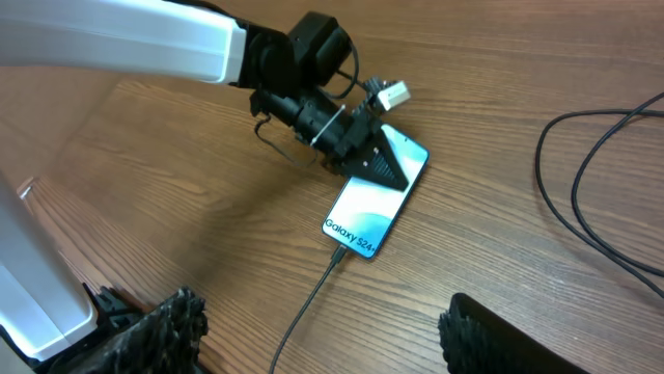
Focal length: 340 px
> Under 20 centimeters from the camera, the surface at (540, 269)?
no
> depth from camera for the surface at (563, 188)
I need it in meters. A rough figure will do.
0.39 meters
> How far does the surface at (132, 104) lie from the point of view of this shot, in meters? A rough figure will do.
0.76 meters
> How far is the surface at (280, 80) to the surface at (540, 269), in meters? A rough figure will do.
0.34 meters
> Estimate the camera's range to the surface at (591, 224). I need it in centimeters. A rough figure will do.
36 centimeters
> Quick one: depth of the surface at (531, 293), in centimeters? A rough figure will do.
35 centimeters
